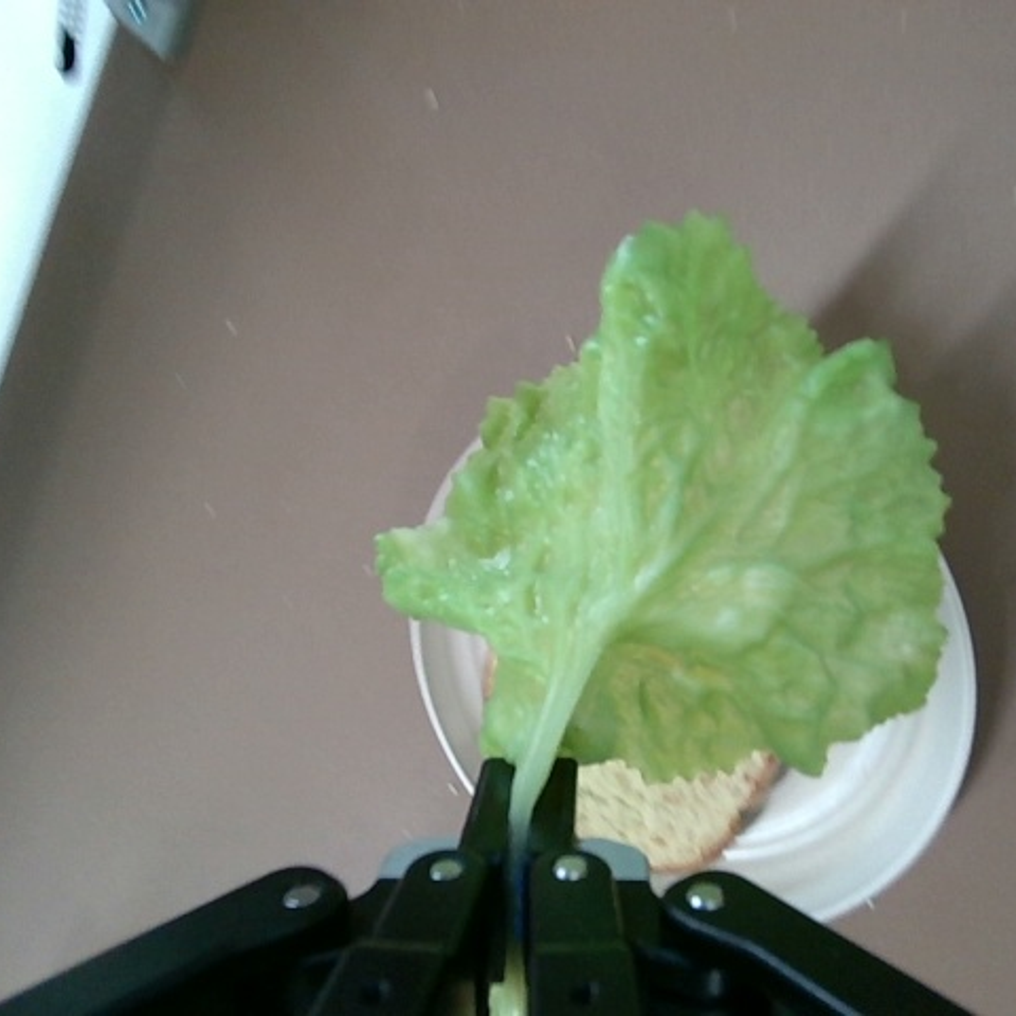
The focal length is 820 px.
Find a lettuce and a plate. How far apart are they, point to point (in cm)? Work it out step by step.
Lettuce: at (682, 538), depth: about 15.4 cm
Plate: at (832, 837), depth: about 26.8 cm
Offset in the image plane: about 11.9 cm
Depth offset = 26.8 - 15.4 = 11.4 cm
Total distance = sqrt(offset in the image plane^2 + depth offset^2) = sqrt(11.9^2 + 11.4^2) = 16.5 cm
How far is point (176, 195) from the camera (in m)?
0.37
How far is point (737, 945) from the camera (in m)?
0.10
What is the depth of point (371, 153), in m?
0.32
